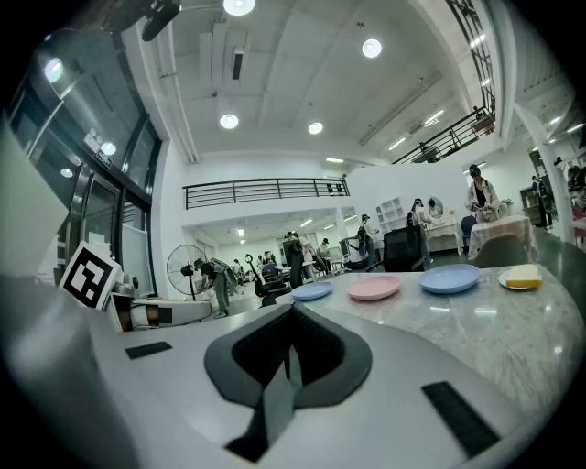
Input: What distance separates the point at <262, 154> from the point at <246, 146> (m)? Answer in JSON.
Output: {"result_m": 0.62}
Input: Is the point at <256, 190> further back in the scene than the pink plate? Answer in JSON.
Output: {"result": true}
